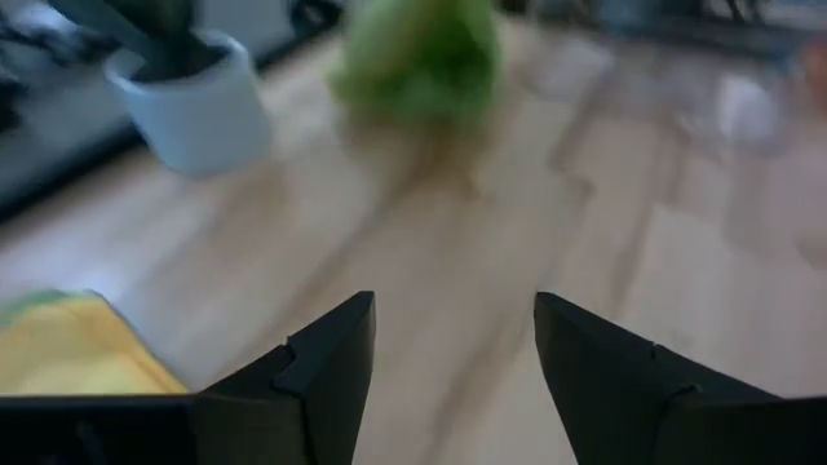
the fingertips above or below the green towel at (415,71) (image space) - below
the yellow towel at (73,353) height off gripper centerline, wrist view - 65mm down
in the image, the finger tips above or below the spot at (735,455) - above
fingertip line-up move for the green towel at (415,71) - 13mm to the left and 66mm up
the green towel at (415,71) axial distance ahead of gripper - 285mm
